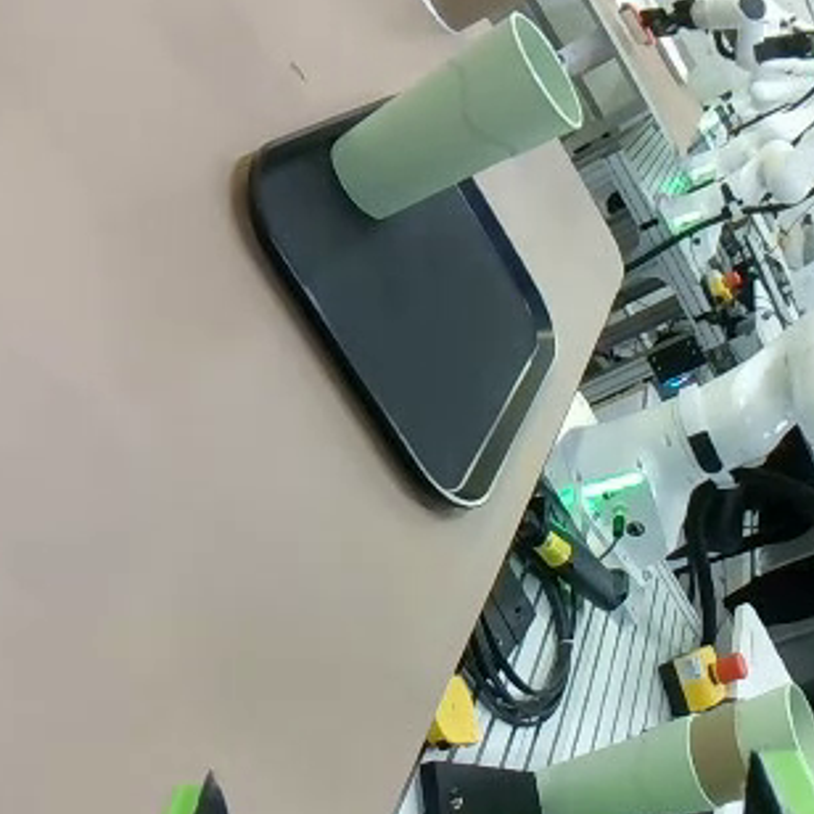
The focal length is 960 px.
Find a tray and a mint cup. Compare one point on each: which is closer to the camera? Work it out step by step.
Tray: at (424, 302), depth ≈ 67.5 cm
Mint cup: at (500, 96), depth ≈ 55.5 cm
Comparison: 55.5 < 67.5
Closer to the camera: mint cup
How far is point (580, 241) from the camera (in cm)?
107.6
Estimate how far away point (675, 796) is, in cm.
76.5
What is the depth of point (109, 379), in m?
0.388
